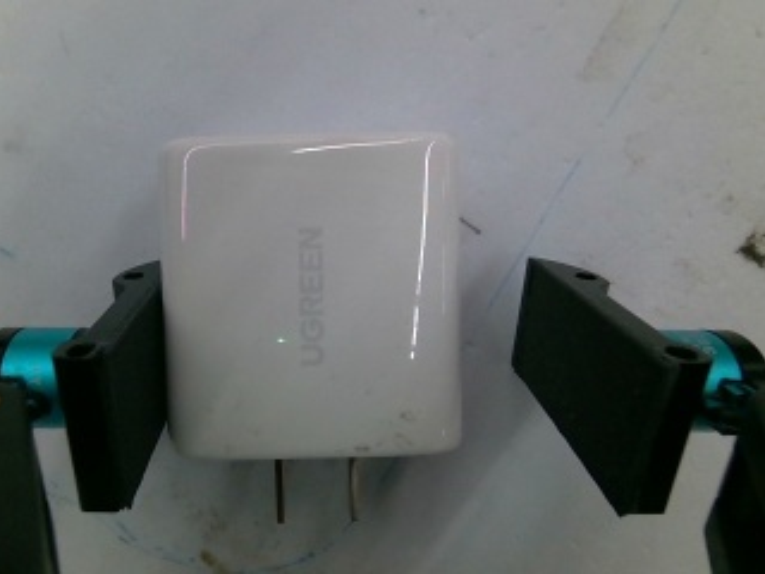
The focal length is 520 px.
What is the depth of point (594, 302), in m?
0.073
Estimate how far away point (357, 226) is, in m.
0.076
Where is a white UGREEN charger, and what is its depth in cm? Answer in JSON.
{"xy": [311, 237], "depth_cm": 7.6}
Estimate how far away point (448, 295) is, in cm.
7.7
